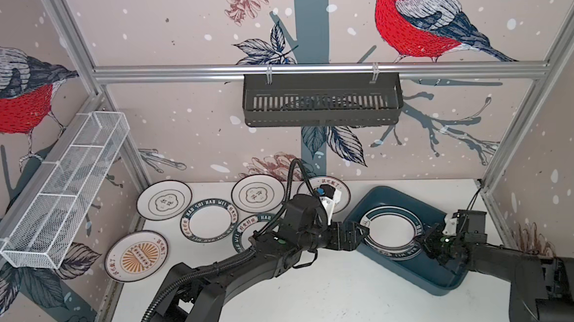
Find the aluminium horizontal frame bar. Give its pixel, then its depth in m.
(98, 71), 0.935 m
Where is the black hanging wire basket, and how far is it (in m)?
(268, 100), 0.953 m
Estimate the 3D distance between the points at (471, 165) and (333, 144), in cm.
48.3
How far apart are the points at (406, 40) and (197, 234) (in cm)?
79.5
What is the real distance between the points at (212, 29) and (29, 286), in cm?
71.8
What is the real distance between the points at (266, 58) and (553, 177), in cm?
81.4
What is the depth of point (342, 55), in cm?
94.6
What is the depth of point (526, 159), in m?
1.056
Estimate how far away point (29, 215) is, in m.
0.691
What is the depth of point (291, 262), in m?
0.703
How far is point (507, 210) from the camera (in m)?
1.159
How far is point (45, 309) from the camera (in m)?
0.793
